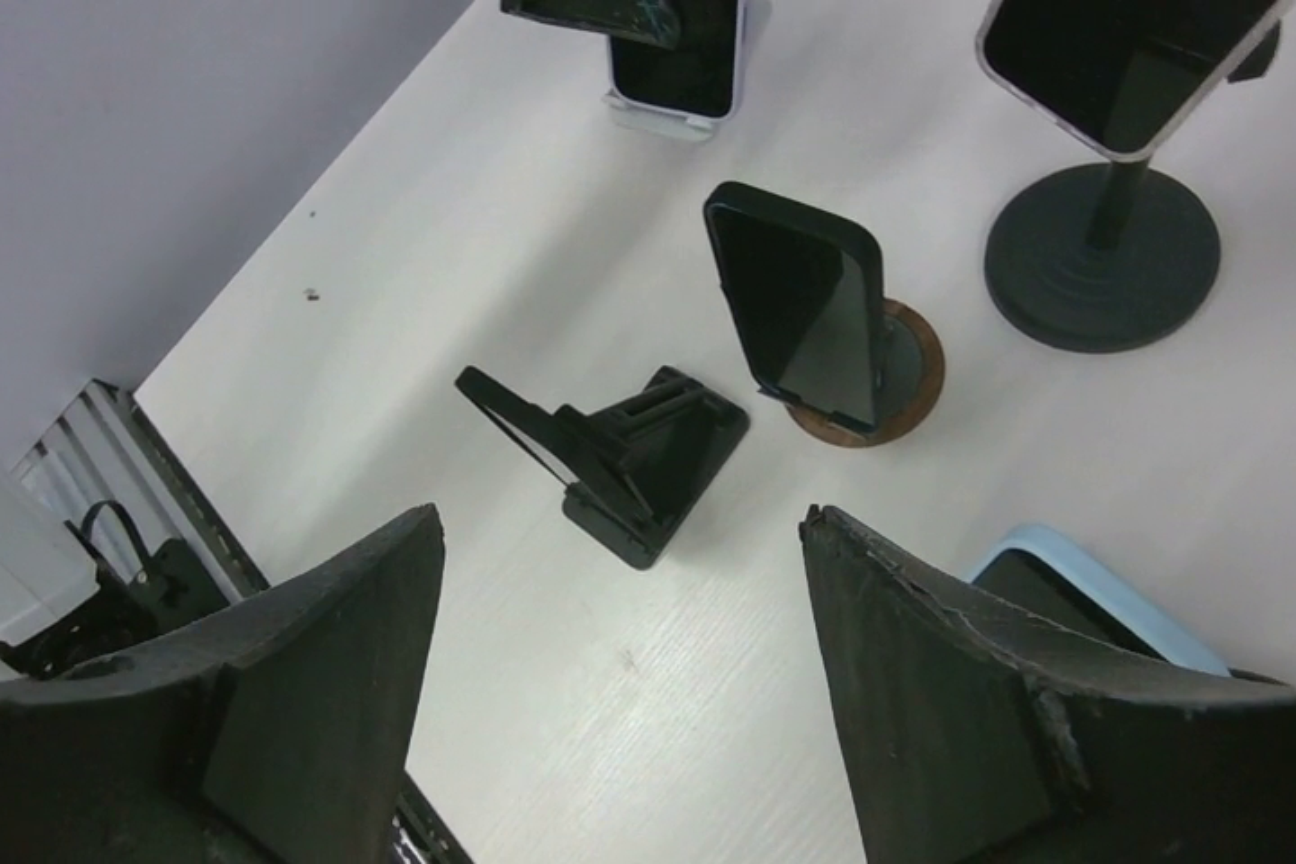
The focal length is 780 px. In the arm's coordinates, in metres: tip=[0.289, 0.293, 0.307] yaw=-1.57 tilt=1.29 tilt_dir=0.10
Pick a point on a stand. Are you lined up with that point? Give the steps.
Stand: pixel (1102, 260)
Where the gripper would land, going straight down: (816, 667)
Error right in the image ~ 0.170 m
Error up in the image ~ 0.199 m
Image right, in the arm's axes = (cos(yaw), sin(yaw)) = (cos(-1.57), sin(-1.57)) = (0.001, -1.000)
Image up, in the arm's axes = (-sin(yaw), cos(yaw)) = (1.000, 0.001)
Move = error right * image right + error up * image up = 0.170 * (0.001, -1.000) + 0.199 * (1.000, 0.001) = (0.199, -0.170) m
Target = tip + move = (0.289, 0.293) + (0.199, -0.170) = (0.488, 0.123) m
Length of the move = sqrt(0.199**2 + (-0.170)**2) = 0.262 m
Lined up (within 0.02 m)? 0.262 >= 0.02, so no
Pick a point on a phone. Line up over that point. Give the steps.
Phone: pixel (679, 80)
Where the gripper would land, going straight down: (816, 667)
Error right in the image ~ -0.027 m
Error up in the image ~ 0.283 m
Image right, in the arm's axes = (cos(yaw), sin(yaw)) = (cos(-1.57), sin(-1.57)) = (0.001, -1.000)
Image up, in the arm's axes = (-sin(yaw), cos(yaw)) = (1.000, 0.001)
Move = error right * image right + error up * image up = -0.027 * (0.001, -1.000) + 0.283 * (1.000, 0.001) = (0.283, 0.027) m
Target = tip + move = (0.289, 0.293) + (0.283, 0.027) = (0.572, 0.320) m
Length of the move = sqrt(0.283**2 + 0.027**2) = 0.284 m
Already lined up (within 0.02 m)? 0.284 >= 0.02, so no
